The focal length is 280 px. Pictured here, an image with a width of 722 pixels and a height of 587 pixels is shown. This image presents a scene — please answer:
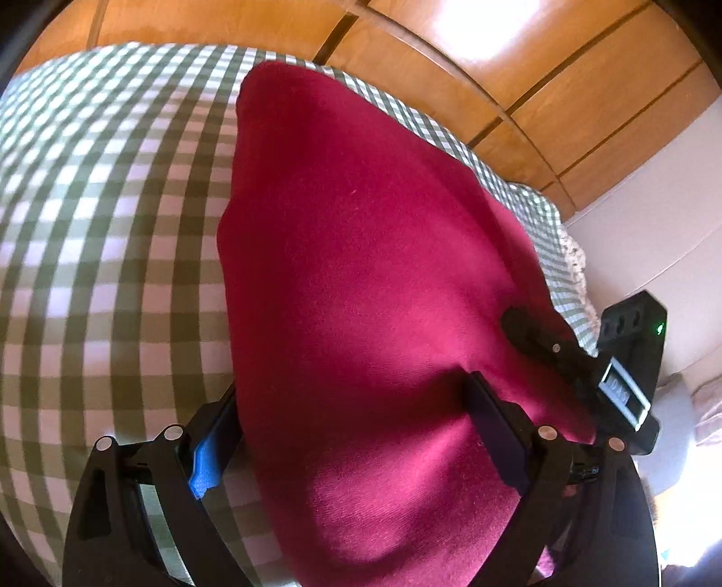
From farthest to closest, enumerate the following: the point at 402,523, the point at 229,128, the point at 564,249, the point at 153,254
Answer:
1. the point at 564,249
2. the point at 229,128
3. the point at 153,254
4. the point at 402,523

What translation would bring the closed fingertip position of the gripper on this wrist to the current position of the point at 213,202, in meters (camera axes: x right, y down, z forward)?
(-0.084, -0.091, 0.004)

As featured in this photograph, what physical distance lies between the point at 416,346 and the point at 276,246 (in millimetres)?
63

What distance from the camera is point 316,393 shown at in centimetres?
8.4

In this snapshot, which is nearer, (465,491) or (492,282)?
(465,491)

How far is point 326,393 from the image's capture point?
8.5 cm

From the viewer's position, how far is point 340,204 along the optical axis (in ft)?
0.35

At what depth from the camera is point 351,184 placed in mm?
111

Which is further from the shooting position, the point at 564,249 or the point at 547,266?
the point at 564,249

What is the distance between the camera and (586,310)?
0.67m

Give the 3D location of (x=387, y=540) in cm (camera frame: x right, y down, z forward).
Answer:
(1.0, 8.7, 7.4)

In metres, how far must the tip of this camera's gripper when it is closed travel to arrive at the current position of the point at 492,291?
0.09

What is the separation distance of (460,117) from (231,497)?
64.2cm

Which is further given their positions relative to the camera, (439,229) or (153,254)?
(439,229)

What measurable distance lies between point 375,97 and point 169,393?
0.40 meters

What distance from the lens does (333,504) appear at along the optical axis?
0.07m

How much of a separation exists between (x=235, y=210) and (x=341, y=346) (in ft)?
0.22

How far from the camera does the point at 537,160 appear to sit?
1.924 ft

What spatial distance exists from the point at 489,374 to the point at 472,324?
2.6 cm

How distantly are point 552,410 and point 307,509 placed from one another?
5.42 inches

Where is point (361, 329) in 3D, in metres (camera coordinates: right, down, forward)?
(0.000, 0.009, 0.095)

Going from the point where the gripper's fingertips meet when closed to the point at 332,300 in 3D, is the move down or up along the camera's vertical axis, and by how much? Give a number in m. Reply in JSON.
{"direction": "up", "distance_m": 0.035}

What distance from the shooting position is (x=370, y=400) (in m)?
0.09

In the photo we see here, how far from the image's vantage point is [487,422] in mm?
89

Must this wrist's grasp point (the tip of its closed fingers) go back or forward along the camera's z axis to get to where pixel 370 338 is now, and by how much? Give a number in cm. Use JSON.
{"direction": "back", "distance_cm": 3.5}

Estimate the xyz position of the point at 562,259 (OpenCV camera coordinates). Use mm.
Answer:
(573, -121, 637)

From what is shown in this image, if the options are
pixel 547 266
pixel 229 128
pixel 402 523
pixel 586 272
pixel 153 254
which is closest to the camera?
pixel 402 523
